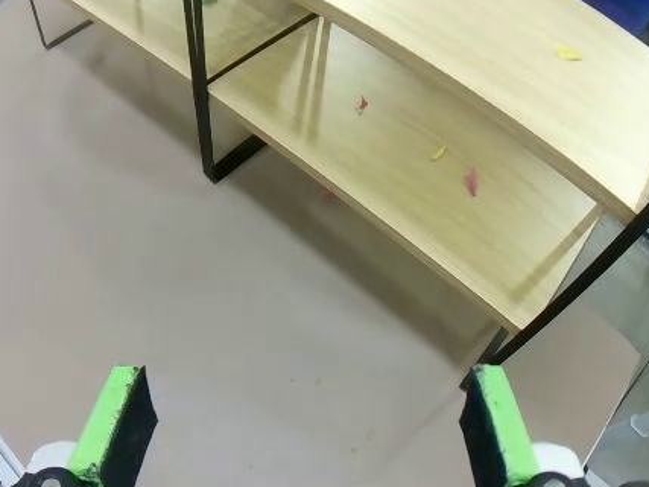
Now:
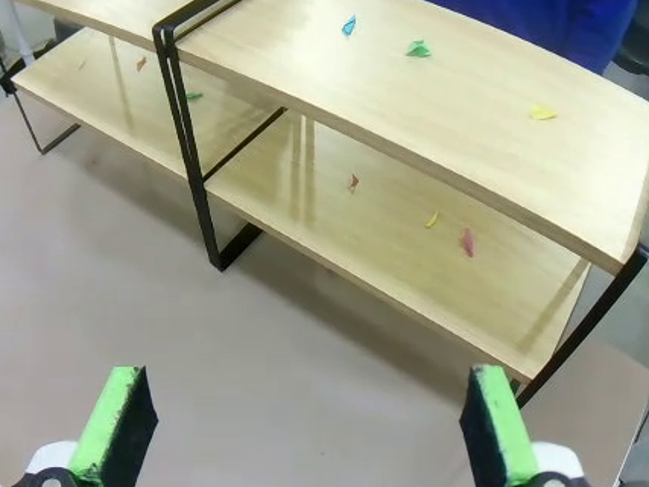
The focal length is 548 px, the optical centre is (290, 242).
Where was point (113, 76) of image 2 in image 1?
out of view
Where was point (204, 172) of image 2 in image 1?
[209, 75]
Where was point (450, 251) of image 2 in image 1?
[453, 188]
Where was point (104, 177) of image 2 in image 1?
[106, 77]
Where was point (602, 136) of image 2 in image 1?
[627, 88]
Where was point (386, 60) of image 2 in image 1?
out of view
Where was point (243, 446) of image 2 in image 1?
[214, 363]
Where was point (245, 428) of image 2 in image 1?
[218, 345]
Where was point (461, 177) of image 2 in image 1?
[479, 98]
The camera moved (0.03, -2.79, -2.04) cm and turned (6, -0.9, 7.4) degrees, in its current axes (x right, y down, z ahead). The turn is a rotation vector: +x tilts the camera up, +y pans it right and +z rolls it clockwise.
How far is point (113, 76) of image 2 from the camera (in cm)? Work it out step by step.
Match in image 1: out of view, so can't triangulate
Depth by eye: about 72.8 cm
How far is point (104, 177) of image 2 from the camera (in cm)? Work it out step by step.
Match in image 1: (106, 77)
Lens distortion: too large to triangulate
Depth by eye: about 83.2 cm
